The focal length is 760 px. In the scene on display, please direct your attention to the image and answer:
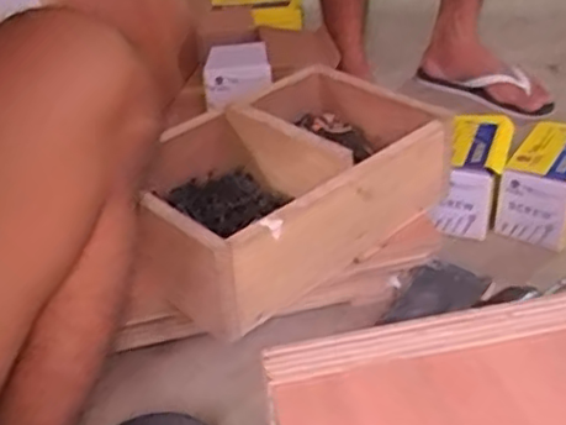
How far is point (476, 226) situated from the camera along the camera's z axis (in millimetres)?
976

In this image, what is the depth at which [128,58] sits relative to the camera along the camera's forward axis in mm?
445

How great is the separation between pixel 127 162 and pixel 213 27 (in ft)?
2.568

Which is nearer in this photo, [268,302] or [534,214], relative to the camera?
[268,302]

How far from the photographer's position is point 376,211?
0.785 m

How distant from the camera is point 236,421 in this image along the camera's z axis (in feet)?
2.487

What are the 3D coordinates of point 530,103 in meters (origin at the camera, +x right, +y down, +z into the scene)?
(0.412, -0.181, 1.245)

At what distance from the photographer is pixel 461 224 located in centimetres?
98.1

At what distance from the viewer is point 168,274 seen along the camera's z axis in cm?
72.7

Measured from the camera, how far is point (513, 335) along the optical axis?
318 mm

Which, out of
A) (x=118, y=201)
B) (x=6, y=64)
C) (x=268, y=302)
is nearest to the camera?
(x=6, y=64)

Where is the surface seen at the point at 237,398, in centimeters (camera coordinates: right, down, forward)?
(-4.6, 18.9, 76.9)

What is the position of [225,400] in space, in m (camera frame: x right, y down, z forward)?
(-0.059, 0.193, 0.777)

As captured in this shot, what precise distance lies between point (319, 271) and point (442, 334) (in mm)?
419

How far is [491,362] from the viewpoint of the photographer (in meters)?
0.305

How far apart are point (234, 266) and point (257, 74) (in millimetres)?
376

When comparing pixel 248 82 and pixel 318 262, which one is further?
pixel 248 82

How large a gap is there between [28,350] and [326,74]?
57.4 centimetres

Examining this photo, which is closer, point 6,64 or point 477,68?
point 6,64

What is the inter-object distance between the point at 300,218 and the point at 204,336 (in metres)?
0.205

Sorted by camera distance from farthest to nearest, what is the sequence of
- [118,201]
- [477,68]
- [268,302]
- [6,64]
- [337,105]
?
[477,68] → [337,105] → [268,302] → [118,201] → [6,64]

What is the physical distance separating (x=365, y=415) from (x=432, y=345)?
0.150 feet

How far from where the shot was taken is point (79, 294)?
462mm
